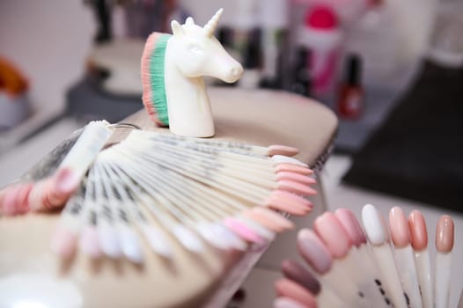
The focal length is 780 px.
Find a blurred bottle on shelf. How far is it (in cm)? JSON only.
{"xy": [321, 47], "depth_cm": 105.6}
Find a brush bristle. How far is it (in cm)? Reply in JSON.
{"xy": [155, 77], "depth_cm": 59.9}
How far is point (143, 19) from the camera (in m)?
1.113
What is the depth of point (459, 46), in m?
1.048
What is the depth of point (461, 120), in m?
0.884
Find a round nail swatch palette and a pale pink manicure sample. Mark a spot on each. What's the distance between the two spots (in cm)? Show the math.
Round nail swatch palette: at (180, 196), depth ≈ 52.1 cm
Pale pink manicure sample: at (268, 219), depth ≈ 50.7 cm
Offset in the image plane ≈ 6.0 cm
Depth offset = 52.1 - 50.7 = 1.4 cm
Total distance = √(offset in the image plane² + depth offset²) = √(6.0² + 1.4²) = 6.2 cm
